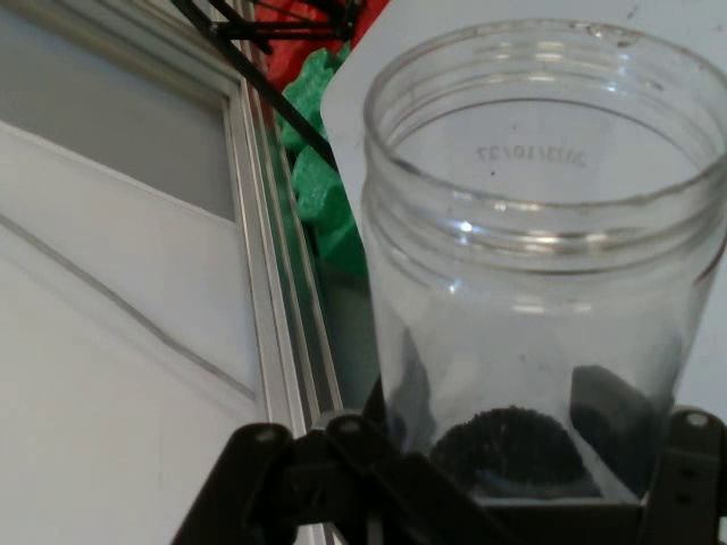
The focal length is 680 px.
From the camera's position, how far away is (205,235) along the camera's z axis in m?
0.779

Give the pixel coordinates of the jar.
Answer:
[534,261]

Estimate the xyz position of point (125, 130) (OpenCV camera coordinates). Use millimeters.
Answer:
(-282, -171, 823)

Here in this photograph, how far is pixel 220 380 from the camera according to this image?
2.097ft

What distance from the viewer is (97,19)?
2.911 feet

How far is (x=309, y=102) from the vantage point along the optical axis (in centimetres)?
85.9

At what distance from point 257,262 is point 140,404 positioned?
0.207m

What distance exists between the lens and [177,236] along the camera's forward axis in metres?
0.747

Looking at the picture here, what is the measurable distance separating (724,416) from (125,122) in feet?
2.414

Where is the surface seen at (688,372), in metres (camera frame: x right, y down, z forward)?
(0.150, 0.046, 0.318)

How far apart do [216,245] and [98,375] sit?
0.243m

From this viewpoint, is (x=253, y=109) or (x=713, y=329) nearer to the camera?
(x=713, y=329)

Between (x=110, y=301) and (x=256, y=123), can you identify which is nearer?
(x=110, y=301)

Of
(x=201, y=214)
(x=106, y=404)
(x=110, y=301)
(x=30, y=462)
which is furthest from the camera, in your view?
(x=201, y=214)

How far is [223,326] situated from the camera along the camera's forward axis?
69.2cm

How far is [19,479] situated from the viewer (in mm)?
476

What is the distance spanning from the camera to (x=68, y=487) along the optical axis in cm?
49.3

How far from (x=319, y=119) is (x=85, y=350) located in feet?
1.328
